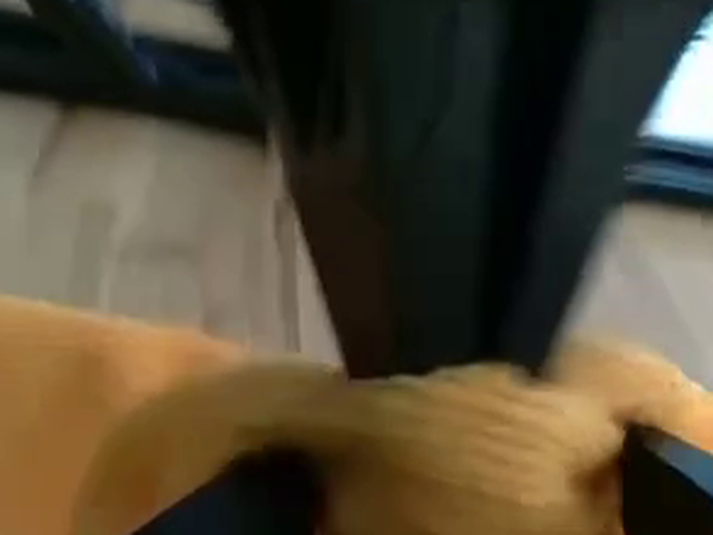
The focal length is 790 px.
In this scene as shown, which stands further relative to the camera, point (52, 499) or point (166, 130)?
point (166, 130)

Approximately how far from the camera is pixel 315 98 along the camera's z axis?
7.8cm

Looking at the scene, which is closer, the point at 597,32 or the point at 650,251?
the point at 597,32

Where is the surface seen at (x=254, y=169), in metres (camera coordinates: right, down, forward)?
(-0.057, -0.055, 0.456)

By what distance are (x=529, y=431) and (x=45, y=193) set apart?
358 millimetres

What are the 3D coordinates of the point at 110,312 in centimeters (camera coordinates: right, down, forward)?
(-10.4, 2.0, 34.3)

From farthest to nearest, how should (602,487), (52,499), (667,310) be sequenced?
(667,310)
(52,499)
(602,487)

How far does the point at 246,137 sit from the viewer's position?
1.573ft

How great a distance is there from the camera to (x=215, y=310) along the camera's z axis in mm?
360

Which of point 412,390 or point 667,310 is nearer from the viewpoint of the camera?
point 412,390

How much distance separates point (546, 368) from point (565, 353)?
0.01 metres

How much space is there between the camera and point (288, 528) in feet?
0.28

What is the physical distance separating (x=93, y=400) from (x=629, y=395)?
0.14 m

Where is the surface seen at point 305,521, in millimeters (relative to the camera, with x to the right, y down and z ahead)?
(-6, 30, 91)

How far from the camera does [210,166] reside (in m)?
0.45

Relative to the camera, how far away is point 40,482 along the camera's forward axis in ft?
0.66

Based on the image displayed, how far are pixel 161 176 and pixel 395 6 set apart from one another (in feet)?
1.24

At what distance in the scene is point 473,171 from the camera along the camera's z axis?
78 mm

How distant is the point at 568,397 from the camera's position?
9.3 centimetres

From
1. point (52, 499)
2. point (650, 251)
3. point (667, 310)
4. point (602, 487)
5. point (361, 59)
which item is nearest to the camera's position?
point (361, 59)

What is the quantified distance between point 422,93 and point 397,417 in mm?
35

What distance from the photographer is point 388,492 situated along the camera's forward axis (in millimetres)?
89
